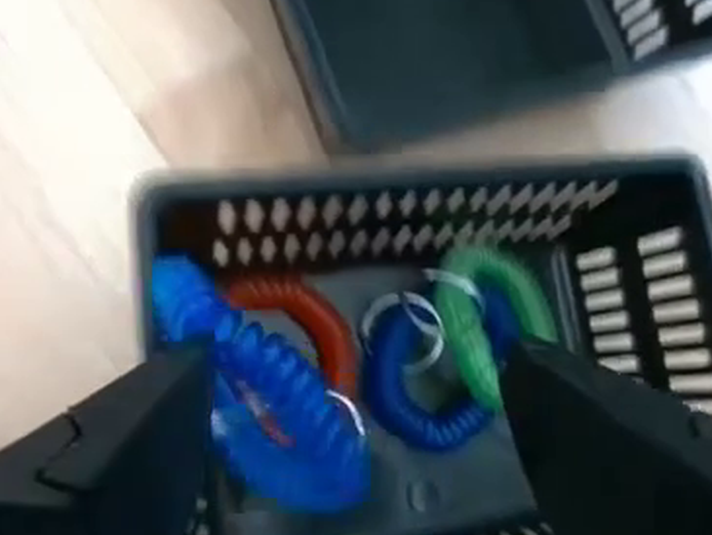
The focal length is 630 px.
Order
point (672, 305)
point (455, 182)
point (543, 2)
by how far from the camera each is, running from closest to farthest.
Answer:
point (455, 182) < point (672, 305) < point (543, 2)

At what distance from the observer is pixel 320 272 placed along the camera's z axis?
0.656 feet

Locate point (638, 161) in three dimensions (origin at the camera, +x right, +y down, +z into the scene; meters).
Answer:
(0.077, -0.029, 0.179)

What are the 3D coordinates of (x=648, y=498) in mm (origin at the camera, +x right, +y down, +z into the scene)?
(32, 25, 72)

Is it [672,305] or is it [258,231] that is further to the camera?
[672,305]

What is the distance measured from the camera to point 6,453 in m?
0.061

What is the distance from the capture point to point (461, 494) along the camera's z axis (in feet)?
0.654

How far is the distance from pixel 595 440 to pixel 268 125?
155mm

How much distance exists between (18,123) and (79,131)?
0.059ft

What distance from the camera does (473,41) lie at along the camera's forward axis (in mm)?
236

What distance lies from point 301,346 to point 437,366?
0.143 ft

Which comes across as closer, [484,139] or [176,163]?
[176,163]

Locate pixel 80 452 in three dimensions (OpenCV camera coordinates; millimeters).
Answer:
(-28, 19, 62)

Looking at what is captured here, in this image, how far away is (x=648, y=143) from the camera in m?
0.250

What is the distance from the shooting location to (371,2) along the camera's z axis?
227 mm

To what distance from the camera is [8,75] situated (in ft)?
0.614

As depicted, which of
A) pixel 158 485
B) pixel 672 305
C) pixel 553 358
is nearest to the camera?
pixel 158 485

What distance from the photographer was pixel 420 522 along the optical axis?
19.4 cm

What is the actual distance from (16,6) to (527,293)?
7.37 inches

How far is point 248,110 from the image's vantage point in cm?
20.7

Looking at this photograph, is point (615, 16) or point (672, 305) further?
point (615, 16)

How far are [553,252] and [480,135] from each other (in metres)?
0.048

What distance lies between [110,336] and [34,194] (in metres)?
0.049
